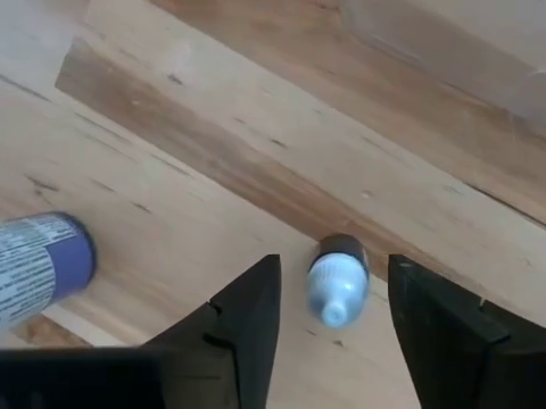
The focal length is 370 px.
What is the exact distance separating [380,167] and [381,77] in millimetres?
30

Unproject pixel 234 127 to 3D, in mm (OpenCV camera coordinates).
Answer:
(-13, -28, 134)

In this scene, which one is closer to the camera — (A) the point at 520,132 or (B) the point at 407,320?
(B) the point at 407,320

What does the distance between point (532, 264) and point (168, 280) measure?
0.441 ft

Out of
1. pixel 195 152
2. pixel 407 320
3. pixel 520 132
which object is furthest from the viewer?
pixel 195 152

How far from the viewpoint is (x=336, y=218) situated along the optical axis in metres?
0.132

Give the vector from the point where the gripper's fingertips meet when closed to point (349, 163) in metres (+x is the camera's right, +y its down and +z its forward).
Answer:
(0.008, -0.033, 0.020)

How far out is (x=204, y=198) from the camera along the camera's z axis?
0.463 ft

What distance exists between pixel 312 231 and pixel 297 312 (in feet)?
0.107

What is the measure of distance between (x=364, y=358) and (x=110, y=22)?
0.156 metres

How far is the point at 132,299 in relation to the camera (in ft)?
0.506

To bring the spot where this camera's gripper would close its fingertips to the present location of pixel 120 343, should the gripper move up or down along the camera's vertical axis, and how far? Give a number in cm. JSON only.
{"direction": "down", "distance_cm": 3.9}

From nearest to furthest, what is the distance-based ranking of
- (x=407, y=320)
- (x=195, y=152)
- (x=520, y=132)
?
(x=407, y=320), (x=520, y=132), (x=195, y=152)

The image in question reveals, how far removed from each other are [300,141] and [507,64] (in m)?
0.072

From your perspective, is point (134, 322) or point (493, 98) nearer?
point (493, 98)

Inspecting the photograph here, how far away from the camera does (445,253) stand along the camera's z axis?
0.413 ft

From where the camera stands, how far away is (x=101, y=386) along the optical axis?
0.122 ft

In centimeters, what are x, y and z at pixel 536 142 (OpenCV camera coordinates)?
(8.7, -2.0, 11.4)

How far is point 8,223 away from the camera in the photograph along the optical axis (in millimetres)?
135

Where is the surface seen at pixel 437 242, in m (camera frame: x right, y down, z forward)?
(0.058, 0.013, 0.126)

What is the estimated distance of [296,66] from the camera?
4.98 inches

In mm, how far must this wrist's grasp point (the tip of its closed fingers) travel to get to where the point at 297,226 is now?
31

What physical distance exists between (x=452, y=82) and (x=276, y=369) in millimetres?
124

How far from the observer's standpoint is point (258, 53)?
129 millimetres

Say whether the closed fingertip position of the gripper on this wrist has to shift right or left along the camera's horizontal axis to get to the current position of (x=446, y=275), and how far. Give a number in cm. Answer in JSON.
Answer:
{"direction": "right", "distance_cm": 4.3}

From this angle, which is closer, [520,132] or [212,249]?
[520,132]

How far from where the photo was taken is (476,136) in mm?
118
